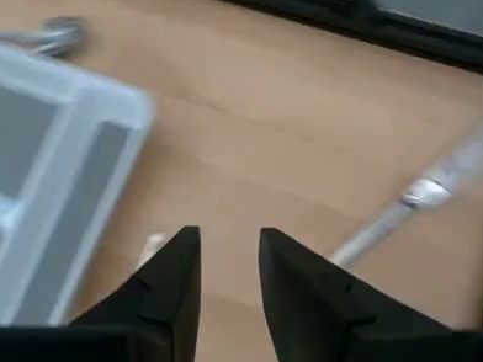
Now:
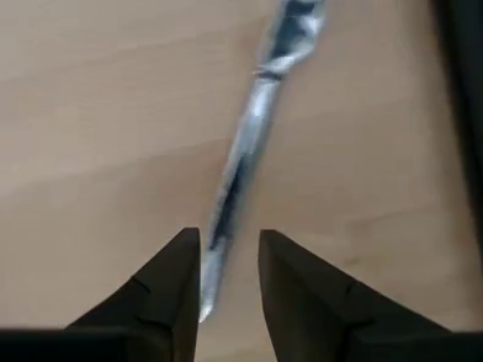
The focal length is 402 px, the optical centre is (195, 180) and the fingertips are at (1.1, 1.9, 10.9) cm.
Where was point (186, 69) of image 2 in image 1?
[365, 175]
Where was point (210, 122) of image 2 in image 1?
[361, 210]
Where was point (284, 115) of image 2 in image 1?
[403, 230]
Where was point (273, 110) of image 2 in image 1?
[399, 224]
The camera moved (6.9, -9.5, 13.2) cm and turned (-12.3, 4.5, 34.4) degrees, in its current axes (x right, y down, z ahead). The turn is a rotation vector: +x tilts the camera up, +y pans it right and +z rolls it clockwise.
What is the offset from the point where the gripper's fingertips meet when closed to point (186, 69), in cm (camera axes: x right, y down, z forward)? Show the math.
Same point in image 1: (365, 175)
Lens distortion: small
Corrected for the turn = (365, 175) rotated by (12.3, -4.5, -34.4) degrees = (280, 4)
Disparity in x = 280 - 186 = 94 px
Pixels from centre = 280 - 195 = 85 px
Depth = (focal length × move right - pixels from centre × move ahead) / disparity = (402 × 6.9 - 85 × 13.2) / 94 = (2773.8 - 1122) / 94 = 1651.8 / 94 = 17.6 cm
Right of the camera = (x - centre x) × depth / focal length = (186 - 195) × 17.6 / 402 = -0.4 cm
Down from the camera = (y - centre y) × depth / focal length = (69 - 180) × 17.6 / 402 = -4.9 cm
From the fingertips = (right, down, depth) - fingertips = (-0.4, -4.9, 17.6) - (1.1, 1.9, 10.9) = (-1.5, -6.8, 6.7) cm
Would the fingertips close on that exact spot? no
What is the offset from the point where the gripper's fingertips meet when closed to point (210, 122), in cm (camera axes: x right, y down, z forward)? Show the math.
Same point in image 1: (361, 210)
Lens distortion: small
Corrected for the turn = (361, 210) rotated by (12.3, -4.5, -34.4) degrees = (294, 38)
Disparity in x = 294 - 210 = 84 px
Pixels from centre = 294 - 195 = 99 px
Depth = (focal length × move right - pixels from centre × move ahead) / disparity = (402 × 6.9 - 99 × 13.2) / 84 = (2773.8 - 1306.8) / 84 = 1467 / 84 = 17.5 cm
Right of the camera = (x - centre x) × depth / focal length = (210 - 195) × 17.5 / 402 = 0.7 cm
Down from the camera = (y - centre y) × depth / focal length = (122 - 180) × 17.5 / 402 = -2.5 cm
From the fingertips = (right, down, depth) - fingertips = (0.7, -2.5, 17.5) - (1.1, 1.9, 10.9) = (-0.4, -4.4, 6.6) cm
Would the fingertips close on that exact spot? no
